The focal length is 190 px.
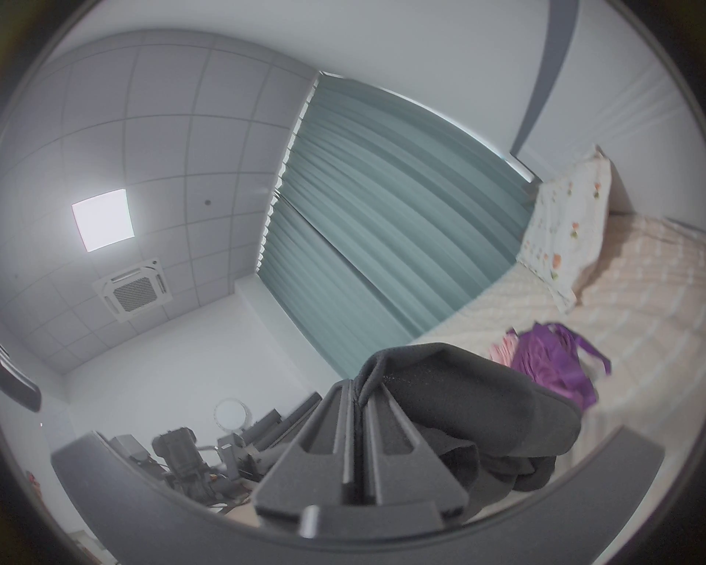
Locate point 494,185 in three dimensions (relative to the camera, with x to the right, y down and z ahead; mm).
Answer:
(1012, -691, 1073)

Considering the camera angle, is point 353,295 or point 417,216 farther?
point 353,295

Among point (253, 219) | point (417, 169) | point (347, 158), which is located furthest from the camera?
point (253, 219)

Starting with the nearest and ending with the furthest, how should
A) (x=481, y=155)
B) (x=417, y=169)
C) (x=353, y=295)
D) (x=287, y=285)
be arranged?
(x=481, y=155)
(x=417, y=169)
(x=353, y=295)
(x=287, y=285)

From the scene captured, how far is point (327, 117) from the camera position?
1578 millimetres

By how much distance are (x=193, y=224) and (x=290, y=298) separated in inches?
69.78

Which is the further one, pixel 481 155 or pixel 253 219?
pixel 253 219

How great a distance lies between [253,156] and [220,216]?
866mm

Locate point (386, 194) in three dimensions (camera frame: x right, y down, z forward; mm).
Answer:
(296, -771, 1566)

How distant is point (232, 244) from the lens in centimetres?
255.8

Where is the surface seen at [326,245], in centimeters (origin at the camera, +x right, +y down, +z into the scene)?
(-29.7, -43.6, 216.8)

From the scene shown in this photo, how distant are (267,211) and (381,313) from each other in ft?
7.219

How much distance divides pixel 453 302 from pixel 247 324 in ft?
10.385

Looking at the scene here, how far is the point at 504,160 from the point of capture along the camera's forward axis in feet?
3.155

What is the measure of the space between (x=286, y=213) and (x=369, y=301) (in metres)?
1.583

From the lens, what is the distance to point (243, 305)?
323.6 centimetres

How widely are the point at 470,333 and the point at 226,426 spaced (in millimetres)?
3182

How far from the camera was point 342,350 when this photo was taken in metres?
2.680

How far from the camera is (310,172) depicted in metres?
1.954

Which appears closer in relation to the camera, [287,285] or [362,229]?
[362,229]

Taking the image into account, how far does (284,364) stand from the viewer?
115.31 inches

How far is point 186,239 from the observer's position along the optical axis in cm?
187.6

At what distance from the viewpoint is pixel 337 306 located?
2412 mm
